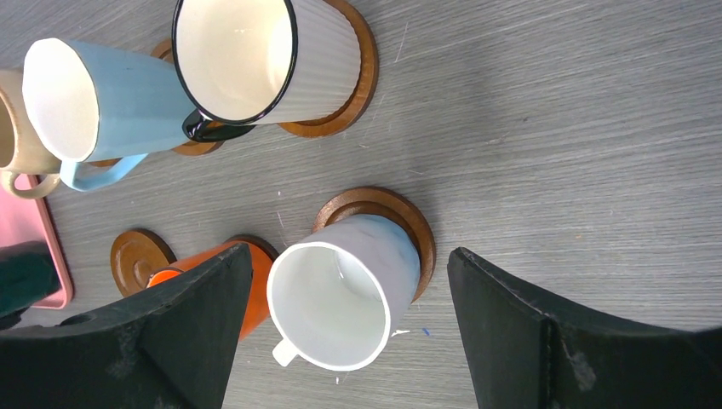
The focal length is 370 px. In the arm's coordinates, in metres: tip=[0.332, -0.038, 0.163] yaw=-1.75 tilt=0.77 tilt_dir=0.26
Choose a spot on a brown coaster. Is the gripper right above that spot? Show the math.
Brown coaster: at (362, 200)
Going straight down, the gripper lands at: (427, 197)
Offset right in the picture ≈ -0.052 m
Offset up in the picture ≈ -0.005 m
Picture right, in the arm's axes = (cos(yaw), sin(yaw)) = (cos(-1.75), sin(-1.75)) = (-0.178, -0.984)
Picture up, in the arm's axes = (-sin(yaw), cos(yaw)) = (0.984, -0.178)
Move = offset right × picture right + offset up × picture up = -0.052 × (-0.178, -0.984) + (-0.005) × (0.984, -0.178) = (0.004, 0.052) m
Goal = tip + move = (0.332, -0.038) + (0.004, 0.052) = (0.336, 0.014) m
Distance to move = √(0.004² + 0.052²) = 0.052 m
Lined up (within 0.02 m)? 0.052 ≥ 0.02, so no
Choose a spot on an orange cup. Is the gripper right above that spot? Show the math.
Orange cup: at (264, 255)
Going straight down, the gripper lands at: (427, 197)
Offset right in the picture ≈ -0.153 m
Offset up in the picture ≈ -0.064 m
Picture right, in the arm's axes = (cos(yaw), sin(yaw)) = (cos(-1.75), sin(-1.75)) = (-0.178, -0.984)
Picture up, in the arm's axes = (-sin(yaw), cos(yaw)) = (0.984, -0.178)
Move = offset right × picture right + offset up × picture up = -0.153 × (-0.178, -0.984) + (-0.064) × (0.984, -0.178) = (-0.036, 0.162) m
Goal = tip + move = (0.332, -0.038) + (-0.036, 0.162) = (0.296, 0.124) m
Distance to move = √((-0.036)² + 0.162²) = 0.166 m
Lined up (within 0.02 m)? 0.166 ≥ 0.02, so no
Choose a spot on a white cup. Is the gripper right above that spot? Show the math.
White cup: at (266, 51)
Going straight down, the gripper lands at: (427, 197)
Offset right in the picture ≈ -0.124 m
Offset up in the picture ≈ 0.113 m
Picture right, in the arm's axes = (cos(yaw), sin(yaw)) = (cos(-1.75), sin(-1.75)) = (-0.178, -0.984)
Picture up, in the arm's axes = (-sin(yaw), cos(yaw)) = (0.984, -0.178)
Move = offset right × picture right + offset up × picture up = -0.124 × (-0.178, -0.984) + 0.113 × (0.984, -0.178) = (0.133, 0.102) m
Goal = tip + move = (0.332, -0.038) + (0.133, 0.102) = (0.465, 0.064) m
Distance to move = √(0.133² + 0.102²) = 0.168 m
Lined up (within 0.02 m)? 0.168 ≥ 0.02, so no
